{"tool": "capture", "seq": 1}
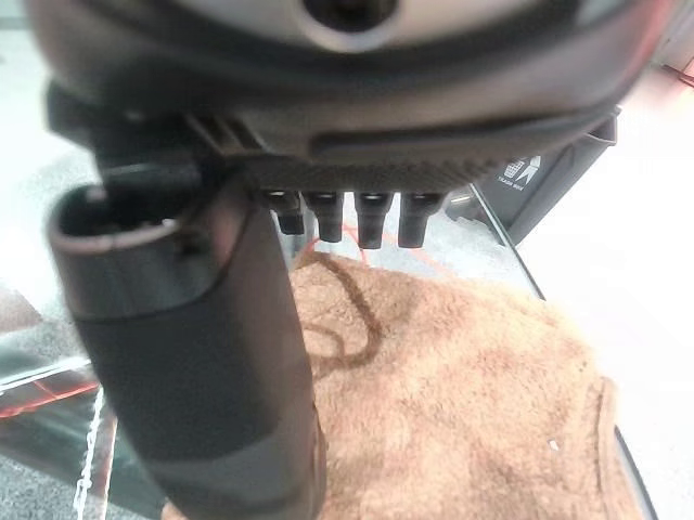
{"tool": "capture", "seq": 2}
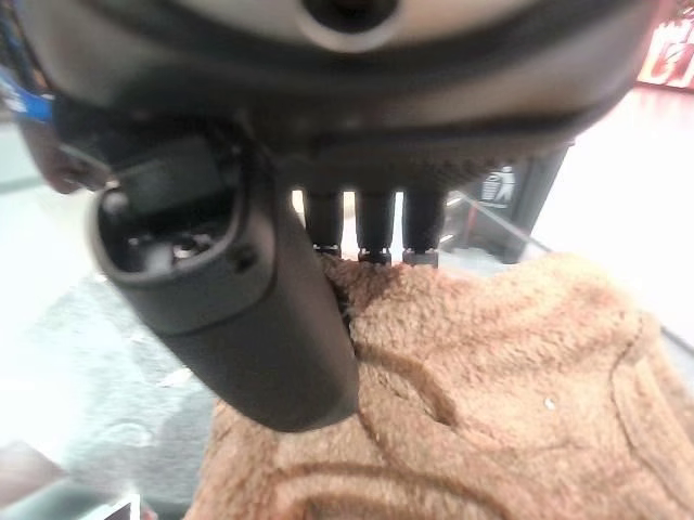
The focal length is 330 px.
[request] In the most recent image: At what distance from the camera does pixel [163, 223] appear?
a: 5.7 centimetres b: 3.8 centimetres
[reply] a
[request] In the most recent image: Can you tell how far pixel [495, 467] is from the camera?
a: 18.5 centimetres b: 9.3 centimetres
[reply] b
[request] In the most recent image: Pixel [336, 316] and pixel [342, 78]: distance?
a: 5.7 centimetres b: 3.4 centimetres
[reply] a
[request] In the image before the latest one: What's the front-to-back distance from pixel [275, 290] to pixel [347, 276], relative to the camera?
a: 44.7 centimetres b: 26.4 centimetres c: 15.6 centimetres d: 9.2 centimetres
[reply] c
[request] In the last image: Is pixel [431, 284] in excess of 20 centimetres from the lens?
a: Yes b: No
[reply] b
